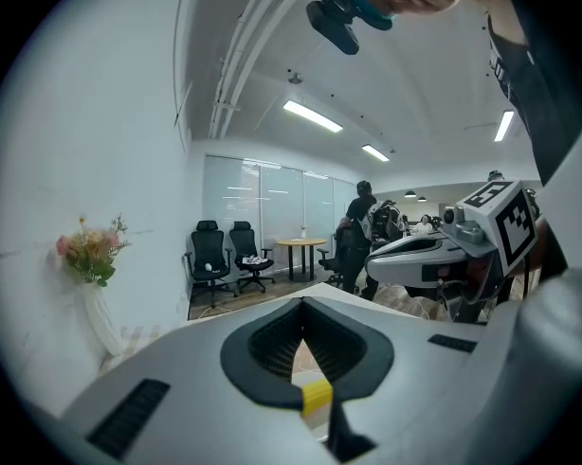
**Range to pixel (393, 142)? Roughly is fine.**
3.4 metres

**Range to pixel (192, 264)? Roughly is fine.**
2.0 metres

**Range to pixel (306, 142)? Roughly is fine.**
3.3 metres

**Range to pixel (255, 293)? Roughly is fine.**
2.1 metres

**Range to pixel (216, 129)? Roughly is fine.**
1.9 metres

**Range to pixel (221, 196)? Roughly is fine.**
2.4 metres

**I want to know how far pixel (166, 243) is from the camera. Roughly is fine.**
1.0 metres

